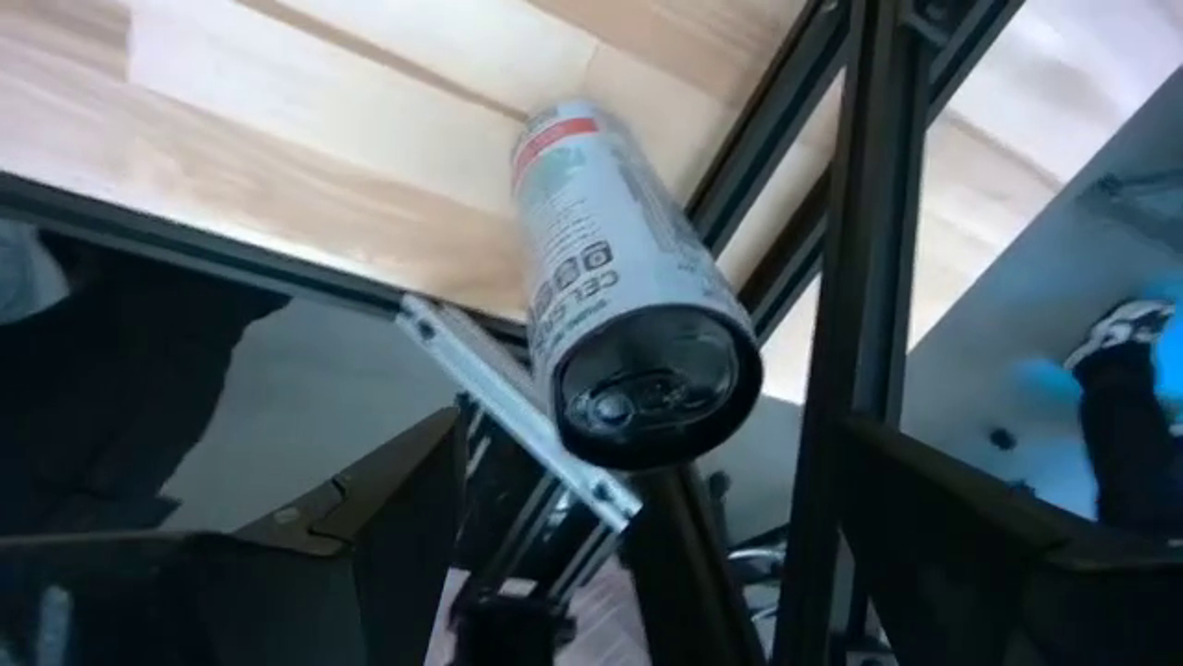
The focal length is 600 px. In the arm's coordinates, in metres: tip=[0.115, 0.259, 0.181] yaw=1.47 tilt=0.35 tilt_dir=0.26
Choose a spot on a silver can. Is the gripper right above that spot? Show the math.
Silver can: at (620, 298)
Where the gripper would land: (634, 344)
Gap right in the image: about -0.002 m
Gap up in the image: about 0.008 m
Image right, in the arm's axes = (cos(yaw), sin(yaw)) = (cos(1.47), sin(1.47)) = (0.101, 0.995)
Image up, in the arm's axes = (-sin(yaw), cos(yaw)) = (-0.995, 0.101)
Move = gap right * image right + gap up * image up = -0.002 * (0.101, 0.995) + 0.008 * (-0.995, 0.101) = (-0.008, -0.001) m
New position = tip + move = (0.115, 0.259) + (-0.008, -0.001) = (0.107, 0.258) m
Length of the move = sqrt((-0.008)^2 + (-0.001)^2) = 0.008 m
Lined up (within 0.02 m)? 0.008 < 0.02, so yes
